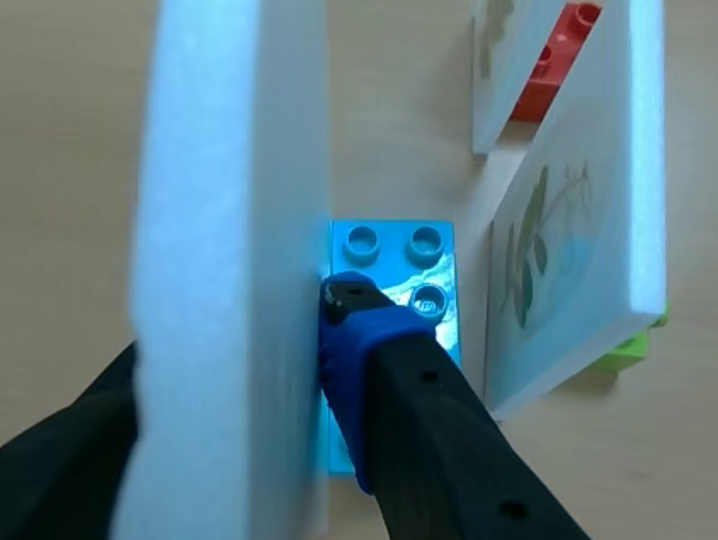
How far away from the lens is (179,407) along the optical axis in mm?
63

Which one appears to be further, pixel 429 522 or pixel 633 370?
pixel 633 370

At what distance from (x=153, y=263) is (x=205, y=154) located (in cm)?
1.2

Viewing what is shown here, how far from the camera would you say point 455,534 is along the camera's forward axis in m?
0.063

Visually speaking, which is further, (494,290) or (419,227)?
(494,290)

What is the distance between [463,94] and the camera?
0.764 ft

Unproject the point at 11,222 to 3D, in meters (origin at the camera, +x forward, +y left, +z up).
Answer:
(0.211, 0.110, 0.015)

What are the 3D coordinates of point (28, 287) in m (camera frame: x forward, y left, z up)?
(0.204, 0.101, -0.005)

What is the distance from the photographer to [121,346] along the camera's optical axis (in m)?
0.200

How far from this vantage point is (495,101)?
189 millimetres

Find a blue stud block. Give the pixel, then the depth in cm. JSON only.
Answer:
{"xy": [393, 261], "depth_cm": 16.2}

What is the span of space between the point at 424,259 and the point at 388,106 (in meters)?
0.089

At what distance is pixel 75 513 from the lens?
74mm

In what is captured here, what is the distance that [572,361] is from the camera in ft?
0.413

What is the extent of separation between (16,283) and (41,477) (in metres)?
0.153

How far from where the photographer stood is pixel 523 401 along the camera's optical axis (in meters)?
0.158

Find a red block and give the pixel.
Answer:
(562, 58)

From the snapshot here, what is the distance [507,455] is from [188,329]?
0.038 meters

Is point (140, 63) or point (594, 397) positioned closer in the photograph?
point (594, 397)
